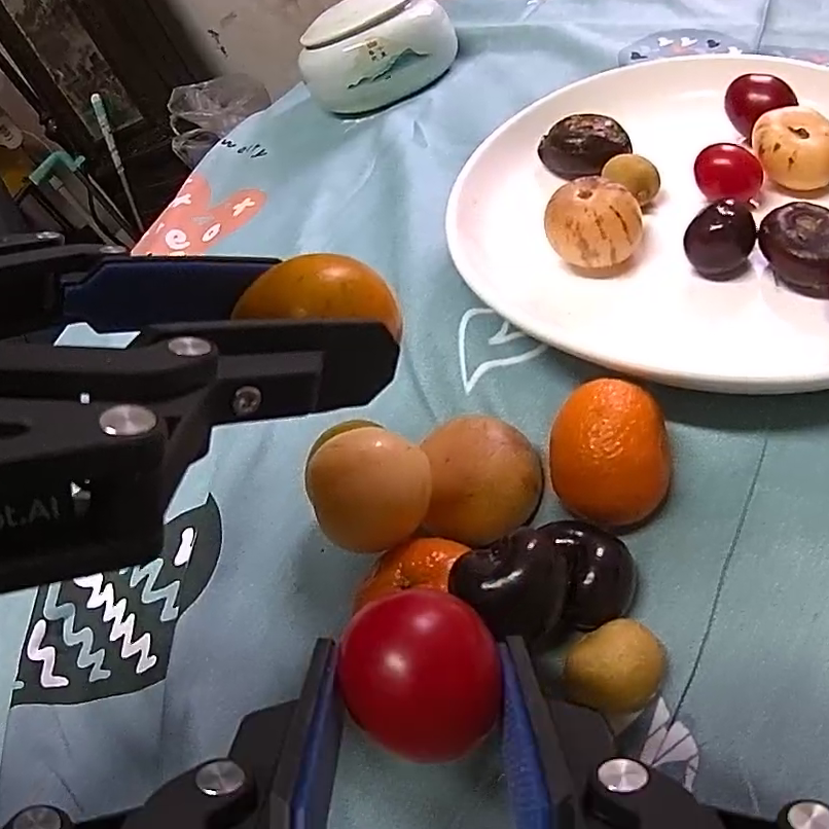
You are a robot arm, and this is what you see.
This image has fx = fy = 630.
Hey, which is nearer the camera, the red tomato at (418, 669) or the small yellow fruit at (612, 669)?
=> The red tomato is nearer.
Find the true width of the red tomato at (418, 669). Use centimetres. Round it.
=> About 3 cm across.
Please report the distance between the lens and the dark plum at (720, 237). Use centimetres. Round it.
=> The camera is 21 cm from the dark plum at (720, 237).
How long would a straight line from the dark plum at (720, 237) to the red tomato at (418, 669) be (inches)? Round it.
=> Close to 8 in.
